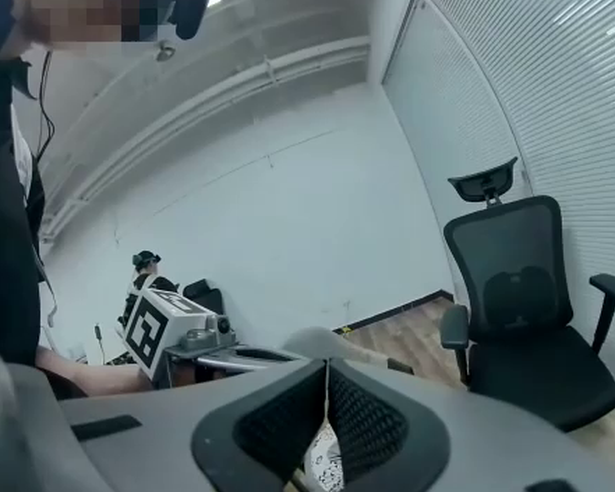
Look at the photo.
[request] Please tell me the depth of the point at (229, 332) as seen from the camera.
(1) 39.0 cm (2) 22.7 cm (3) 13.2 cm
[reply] (2)
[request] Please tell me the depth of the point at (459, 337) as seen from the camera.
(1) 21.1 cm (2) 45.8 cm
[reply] (2)
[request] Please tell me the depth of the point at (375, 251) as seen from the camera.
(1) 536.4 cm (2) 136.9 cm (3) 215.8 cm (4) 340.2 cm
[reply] (3)
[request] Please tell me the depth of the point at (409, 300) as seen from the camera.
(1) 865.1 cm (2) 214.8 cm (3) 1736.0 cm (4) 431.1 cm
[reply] (2)
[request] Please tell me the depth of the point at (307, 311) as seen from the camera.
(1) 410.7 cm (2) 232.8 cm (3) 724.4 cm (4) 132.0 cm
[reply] (2)
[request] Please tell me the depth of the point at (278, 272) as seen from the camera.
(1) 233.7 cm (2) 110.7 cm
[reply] (1)
